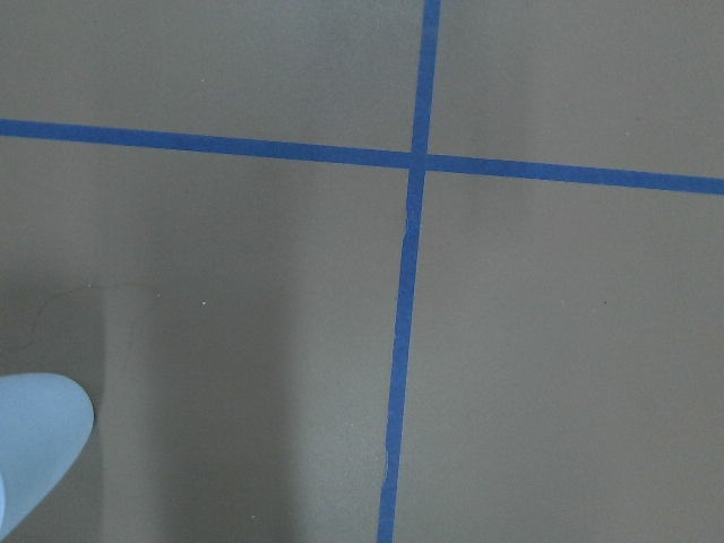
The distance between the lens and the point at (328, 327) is 333 millimetres.
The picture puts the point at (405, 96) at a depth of 323 millimetres.
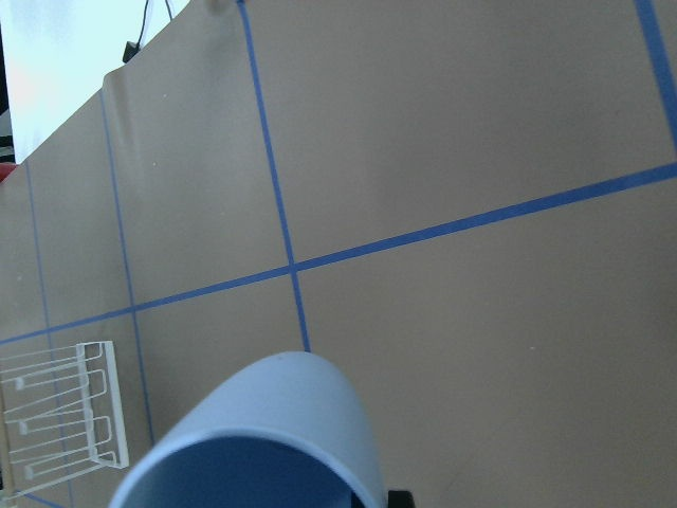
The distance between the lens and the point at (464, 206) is 437 millimetres.
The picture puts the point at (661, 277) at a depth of 344 millimetres.
